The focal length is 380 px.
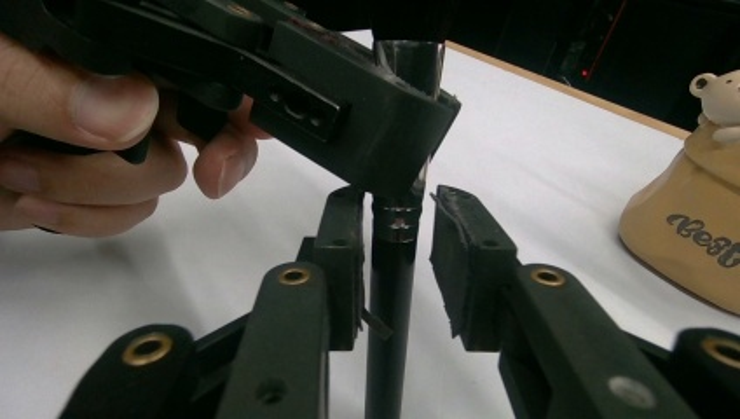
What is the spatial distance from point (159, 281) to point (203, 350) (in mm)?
132

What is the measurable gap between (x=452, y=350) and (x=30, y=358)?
0.519 feet

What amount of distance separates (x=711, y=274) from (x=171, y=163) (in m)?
0.244

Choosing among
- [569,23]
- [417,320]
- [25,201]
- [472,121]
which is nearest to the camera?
[25,201]

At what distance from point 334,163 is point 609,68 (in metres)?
1.936

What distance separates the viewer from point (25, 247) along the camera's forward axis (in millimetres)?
176

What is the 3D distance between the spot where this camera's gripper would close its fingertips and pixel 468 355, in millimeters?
75

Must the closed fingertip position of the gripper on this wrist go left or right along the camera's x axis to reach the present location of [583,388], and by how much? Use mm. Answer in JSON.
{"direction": "right", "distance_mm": 16}

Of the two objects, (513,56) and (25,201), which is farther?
(513,56)

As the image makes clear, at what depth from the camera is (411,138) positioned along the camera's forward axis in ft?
0.249

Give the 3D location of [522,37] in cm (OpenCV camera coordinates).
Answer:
(54.5, -60.9, 133.7)

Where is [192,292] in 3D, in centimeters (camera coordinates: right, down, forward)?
(-7.7, 3.6, 16.6)

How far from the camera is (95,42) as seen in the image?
0.249 ft

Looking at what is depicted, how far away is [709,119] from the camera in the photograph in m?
0.170

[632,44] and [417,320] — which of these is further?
[632,44]

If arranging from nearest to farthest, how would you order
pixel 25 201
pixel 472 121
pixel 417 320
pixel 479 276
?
1. pixel 479 276
2. pixel 25 201
3. pixel 417 320
4. pixel 472 121

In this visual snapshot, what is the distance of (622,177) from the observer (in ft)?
0.938

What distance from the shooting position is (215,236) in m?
0.194

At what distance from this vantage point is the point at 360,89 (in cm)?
8.3

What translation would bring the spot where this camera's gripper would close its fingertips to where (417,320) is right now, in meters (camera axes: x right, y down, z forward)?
(0.013, 0.042, 0.054)

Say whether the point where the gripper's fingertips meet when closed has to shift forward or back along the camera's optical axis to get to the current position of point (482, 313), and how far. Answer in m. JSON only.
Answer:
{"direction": "back", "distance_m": 0.038}

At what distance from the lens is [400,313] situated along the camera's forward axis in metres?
0.096

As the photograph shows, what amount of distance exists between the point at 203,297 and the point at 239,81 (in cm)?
11.3

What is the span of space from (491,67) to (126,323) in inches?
18.26

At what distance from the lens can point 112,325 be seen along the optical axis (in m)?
0.150

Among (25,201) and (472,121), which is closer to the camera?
(25,201)

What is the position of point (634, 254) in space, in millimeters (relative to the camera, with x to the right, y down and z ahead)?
(147, 25, 209)
